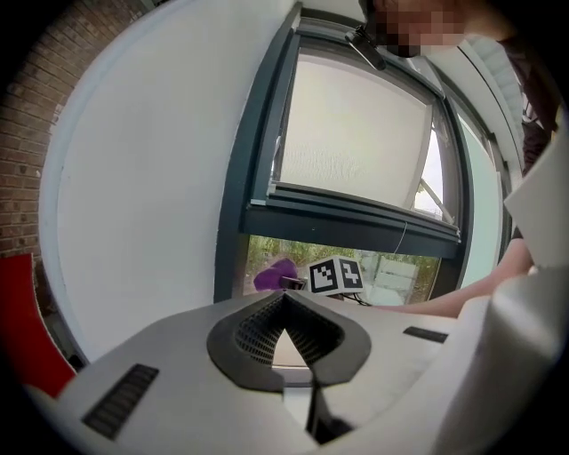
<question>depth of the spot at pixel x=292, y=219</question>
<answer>About 29 cm from the camera.</answer>
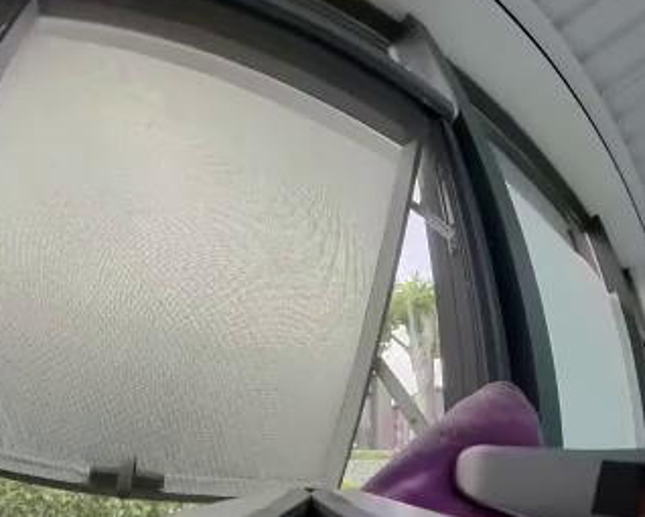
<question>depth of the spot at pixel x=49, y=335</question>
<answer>About 33 cm from the camera.</answer>
